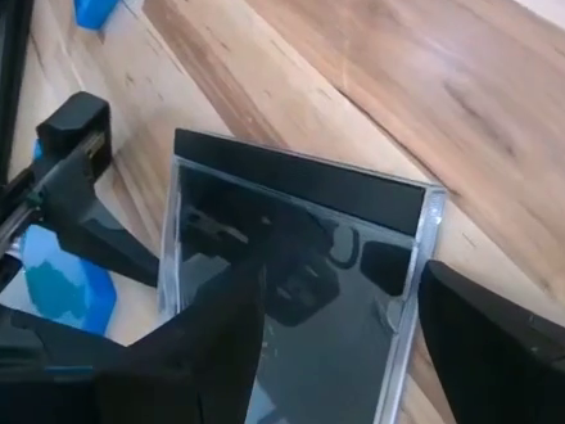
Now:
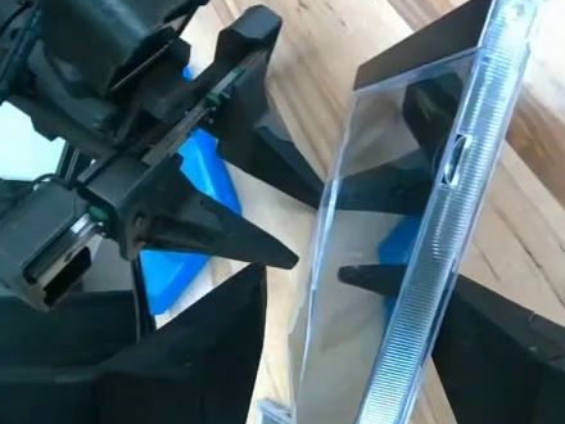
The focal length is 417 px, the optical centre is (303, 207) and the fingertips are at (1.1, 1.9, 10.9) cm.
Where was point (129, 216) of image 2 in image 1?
out of view
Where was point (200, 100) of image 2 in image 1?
[21, 202]
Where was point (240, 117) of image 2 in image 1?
[64, 214]
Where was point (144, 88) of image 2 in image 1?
out of view
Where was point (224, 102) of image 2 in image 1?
[43, 201]
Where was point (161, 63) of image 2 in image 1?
out of view
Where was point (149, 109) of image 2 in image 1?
out of view
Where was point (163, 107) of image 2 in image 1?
out of view
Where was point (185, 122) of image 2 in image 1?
[5, 227]
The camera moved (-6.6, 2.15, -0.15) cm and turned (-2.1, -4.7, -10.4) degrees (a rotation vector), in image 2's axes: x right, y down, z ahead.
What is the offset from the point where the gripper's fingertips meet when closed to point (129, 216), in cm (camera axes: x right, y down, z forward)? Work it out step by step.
Match in image 1: out of view, so can't triangulate
Estimated depth ≈ 15.1 cm
Right of the camera = (x − centre x) × depth ÷ focal length = (129 − 303) × 15.1 ÷ 417 = -6.3 cm
Down from the camera = (y − centre y) × depth ÷ focal length = (216 − 207) × 15.1 ÷ 417 = 0.3 cm
Offset = (right, down, depth) − fingertips = (-6.3, 0.3, 15.1) − (1.1, 1.9, 10.9) = (-7.4, -1.6, 4.2) cm
Between the fingers? no
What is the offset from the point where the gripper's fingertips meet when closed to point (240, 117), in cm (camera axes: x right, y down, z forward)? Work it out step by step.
Match in image 1: (64, 214)
Lens distortion: small
With the camera's turn undone = (64, 214) rotated by (2.1, 4.7, 10.4) degrees = (111, 160)
Disparity in x = 111 − 240 = -129 px
Pixels from centre = 111 − 303 = -192 px
Depth = (focal length × move right − pixels from centre × move ahead) ÷ disparity = (417 × (-6.6) − (-192) × (-0.15)) ÷ (-129) = (-2752.2 − 28.8) ÷ (-129) = -2781 ÷ (-129) = 21.6 cm
Right of the camera = (x − centre x) × depth ÷ focal length = (240 − 303) × 21.6 ÷ 417 = -3.3 cm
Down from the camera = (y − centre y) × depth ÷ focal length = (117 − 207) × 21.6 ÷ 417 = -4.7 cm
Offset = (right, down, depth) − fingertips = (-3.3, -4.7, 21.6) − (1.1, 1.9, 10.9) = (-4.4, -6.6, 10.7) cm
Between the fingers? no
